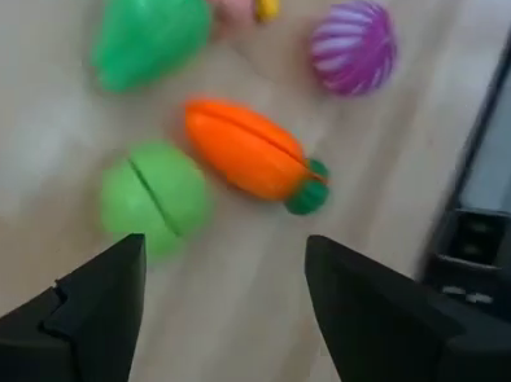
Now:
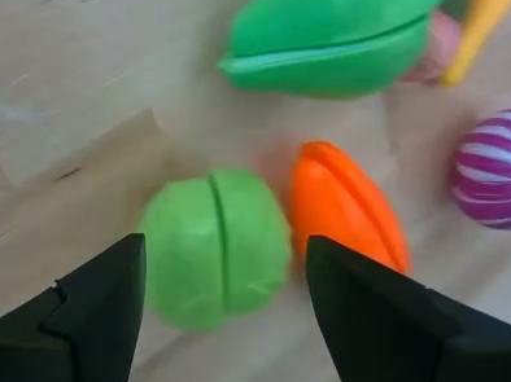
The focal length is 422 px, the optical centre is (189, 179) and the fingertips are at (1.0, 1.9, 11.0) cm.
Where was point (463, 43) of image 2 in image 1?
out of view
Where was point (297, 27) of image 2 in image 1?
[125, 37]
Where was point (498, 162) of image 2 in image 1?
[334, 49]
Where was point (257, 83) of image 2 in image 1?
[123, 83]
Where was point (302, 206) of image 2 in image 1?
[204, 147]
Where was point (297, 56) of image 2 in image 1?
[134, 54]
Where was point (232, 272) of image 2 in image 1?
[168, 209]
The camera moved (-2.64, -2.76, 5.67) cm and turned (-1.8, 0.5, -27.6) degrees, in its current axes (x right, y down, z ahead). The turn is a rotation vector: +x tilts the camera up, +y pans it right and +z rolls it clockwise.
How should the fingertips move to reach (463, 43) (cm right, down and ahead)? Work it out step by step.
Same point in image 1: out of view, so can't triangulate
Depth ≈ 17.4 cm
Right of the camera ≈ 11.5 cm
Down from the camera ≈ -5.7 cm
From the fingertips = (right, down, depth) - fingertips = (11.5, -5.7, 17.4) - (1.0, 1.9, 11.0) = (10.5, -7.6, 6.4) cm
Between the fingers? no
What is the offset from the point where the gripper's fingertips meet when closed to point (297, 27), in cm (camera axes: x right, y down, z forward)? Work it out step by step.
Same point in image 1: (125, 37)
Lens distortion: small
With the camera's turn undone = (125, 37) rotated by (1.8, -0.5, 27.6) degrees = (198, 8)
Disparity in x = 198 - 297 = -99 px
Pixels from centre = 198 - 189 = 9 px
Depth = (focal length * move right - pixels from centre * move ahead) / disparity = (422 * (-2.64) - 9 * 5.67) / (-99) = (-1114.08 - 51.03) / (-99) = -1165.11 / (-99) = 11.8 cm
Right of the camera = (x - centre x) * depth / focal length = (297 - 189) * 11.8 / 422 = 3.0 cm
Down from the camera = (y - centre y) * depth / focal length = (27 - 179) * 11.8 / 422 = -4.3 cm
From the fingertips = (right, down, depth) - fingertips = (3.0, -4.3, 11.8) - (1.0, 1.9, 11.0) = (2.0, -6.2, 0.8) cm
Between the fingers? no
